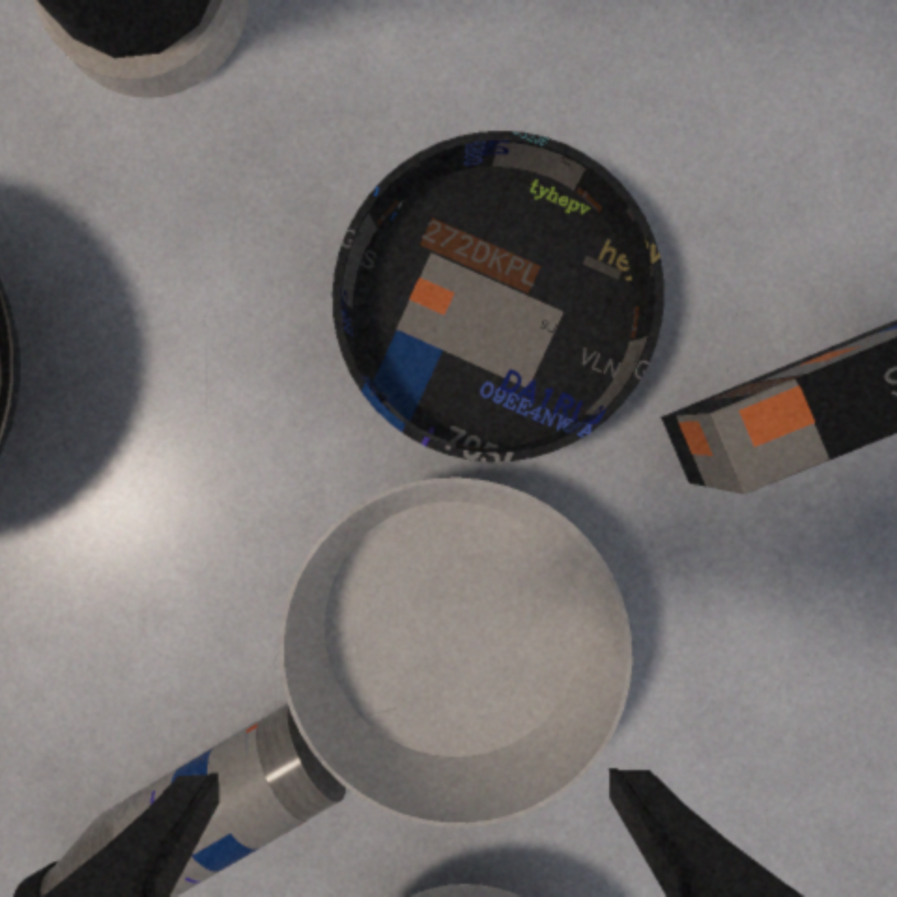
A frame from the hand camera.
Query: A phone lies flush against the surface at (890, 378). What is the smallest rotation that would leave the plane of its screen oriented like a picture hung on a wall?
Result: Around 90°.
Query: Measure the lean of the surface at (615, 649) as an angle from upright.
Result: Around 14°.
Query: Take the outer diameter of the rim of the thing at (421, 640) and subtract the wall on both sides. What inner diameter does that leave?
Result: Around 133 mm.
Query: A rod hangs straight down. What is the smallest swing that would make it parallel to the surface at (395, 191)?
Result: Around 5°.
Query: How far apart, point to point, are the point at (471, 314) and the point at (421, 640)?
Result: Around 142 mm.
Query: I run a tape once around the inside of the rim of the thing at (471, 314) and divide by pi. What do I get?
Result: Around 122 mm.
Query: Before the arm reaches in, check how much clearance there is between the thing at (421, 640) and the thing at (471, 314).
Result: Around 8 mm.
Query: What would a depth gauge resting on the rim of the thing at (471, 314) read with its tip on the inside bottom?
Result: Around 23 mm.
